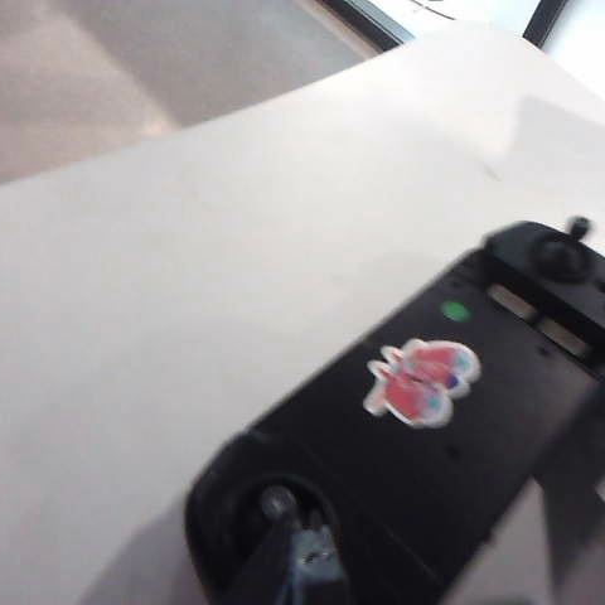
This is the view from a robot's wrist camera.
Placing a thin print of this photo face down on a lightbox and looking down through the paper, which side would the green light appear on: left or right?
left
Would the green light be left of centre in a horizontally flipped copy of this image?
yes
